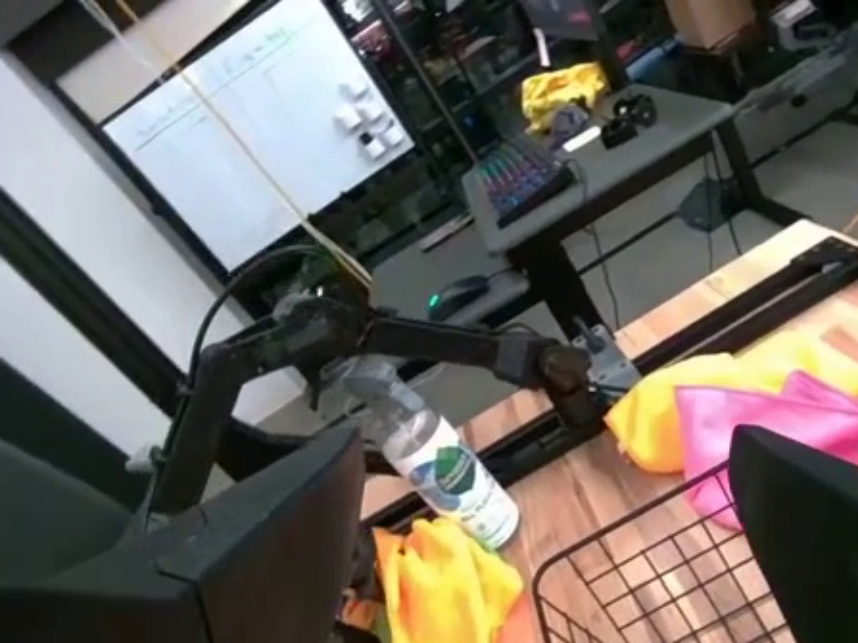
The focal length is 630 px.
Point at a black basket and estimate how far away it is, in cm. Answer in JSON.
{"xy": [661, 617], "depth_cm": 54.0}
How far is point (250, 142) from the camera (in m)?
3.375
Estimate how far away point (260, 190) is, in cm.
346.8
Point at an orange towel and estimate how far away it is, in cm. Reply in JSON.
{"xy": [452, 586], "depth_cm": 59.8}
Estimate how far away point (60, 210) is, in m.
3.174
